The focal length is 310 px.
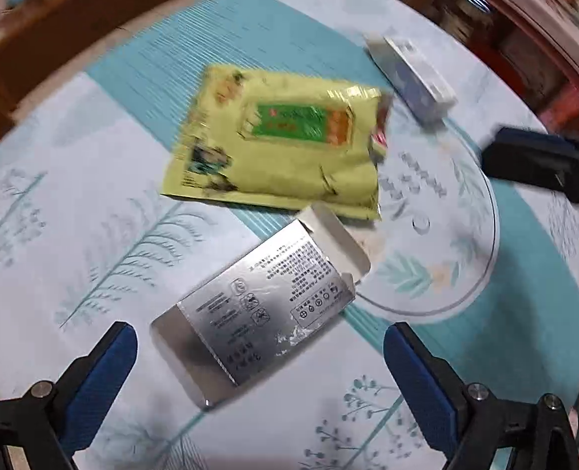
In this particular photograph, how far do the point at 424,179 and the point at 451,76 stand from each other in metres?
0.17

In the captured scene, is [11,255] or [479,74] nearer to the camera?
[11,255]

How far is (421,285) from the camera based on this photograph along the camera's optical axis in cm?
21.0

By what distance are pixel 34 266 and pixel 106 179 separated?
89mm

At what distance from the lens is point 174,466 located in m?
0.15

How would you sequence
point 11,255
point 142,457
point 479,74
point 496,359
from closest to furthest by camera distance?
point 142,457, point 11,255, point 496,359, point 479,74

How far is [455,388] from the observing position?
0.07 meters

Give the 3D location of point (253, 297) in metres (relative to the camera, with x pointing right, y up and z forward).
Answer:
(-0.020, -0.035, 0.169)

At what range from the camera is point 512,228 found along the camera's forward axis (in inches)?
9.57

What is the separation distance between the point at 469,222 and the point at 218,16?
325 mm

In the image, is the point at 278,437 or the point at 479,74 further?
the point at 479,74

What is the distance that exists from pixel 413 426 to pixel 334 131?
0.21 meters

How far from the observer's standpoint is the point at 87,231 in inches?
7.26

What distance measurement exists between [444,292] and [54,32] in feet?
5.04

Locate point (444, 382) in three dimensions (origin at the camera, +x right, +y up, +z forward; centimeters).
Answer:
(4.7, -4.3, 7.5)

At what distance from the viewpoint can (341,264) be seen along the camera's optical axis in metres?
0.20

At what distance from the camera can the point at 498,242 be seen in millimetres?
234

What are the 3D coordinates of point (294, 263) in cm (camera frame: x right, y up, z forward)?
(0.3, -1.6, 17.8)

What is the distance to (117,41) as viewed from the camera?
105.7 cm

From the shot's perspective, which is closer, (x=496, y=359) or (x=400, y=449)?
(x=400, y=449)

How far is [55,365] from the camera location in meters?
0.15

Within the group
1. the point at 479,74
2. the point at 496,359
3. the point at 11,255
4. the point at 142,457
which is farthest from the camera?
the point at 479,74
